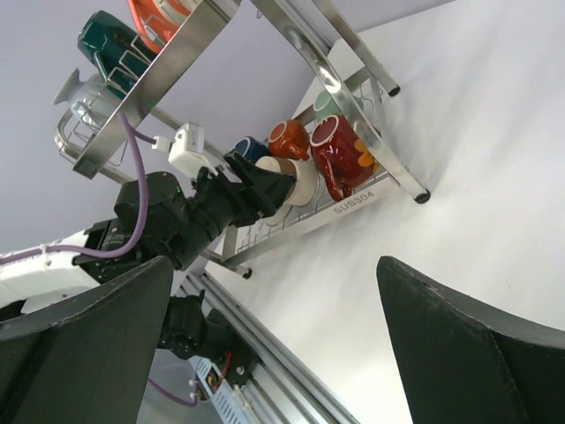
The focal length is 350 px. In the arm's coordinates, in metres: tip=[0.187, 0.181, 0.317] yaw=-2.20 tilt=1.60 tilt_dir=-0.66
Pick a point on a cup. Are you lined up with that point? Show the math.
Cup: at (344, 161)
Spot straight below the gripper: (509, 401)
Error right in the image ≈ -0.061 m
Error up in the image ≈ 0.307 m
Image right, in the arm's axes = (cos(yaw), sin(yaw)) = (cos(-2.20), sin(-2.20)) = (-0.589, -0.808)
Image up, in the arm's axes = (-sin(yaw), cos(yaw)) = (0.808, -0.589)
Move = error right × image right + error up × image up = -0.061 × (-0.589, -0.808) + 0.307 × (0.808, -0.589) = (0.284, -0.132) m
Target = tip + move = (0.187, 0.181) + (0.284, -0.132) = (0.471, 0.049) m
Length of the move = √(0.284² + (-0.132)²) = 0.313 m
Lined up (within 0.02 m)? 0.313 ≥ 0.02, so no
